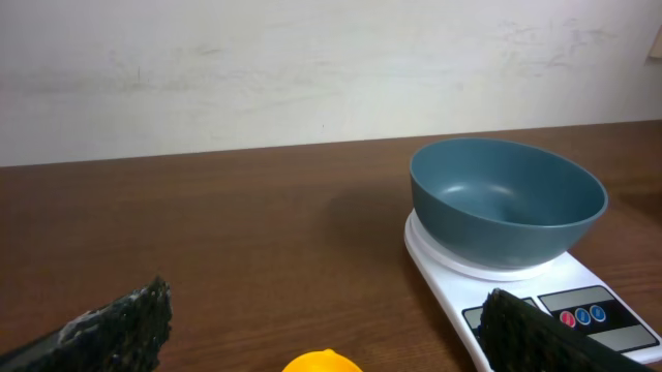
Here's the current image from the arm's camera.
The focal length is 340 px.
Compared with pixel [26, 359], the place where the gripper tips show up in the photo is higher.
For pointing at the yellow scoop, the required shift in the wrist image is down.
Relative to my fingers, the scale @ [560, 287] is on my right.
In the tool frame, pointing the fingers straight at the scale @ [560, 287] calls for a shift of 205 mm right and 140 mm down.
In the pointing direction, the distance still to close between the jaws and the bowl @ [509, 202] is 257 mm.
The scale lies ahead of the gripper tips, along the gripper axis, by 157 mm.
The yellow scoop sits 228 mm from the camera.
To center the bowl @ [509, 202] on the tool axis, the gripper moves 199 mm right and 108 mm down.
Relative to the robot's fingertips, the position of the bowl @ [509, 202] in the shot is higher.
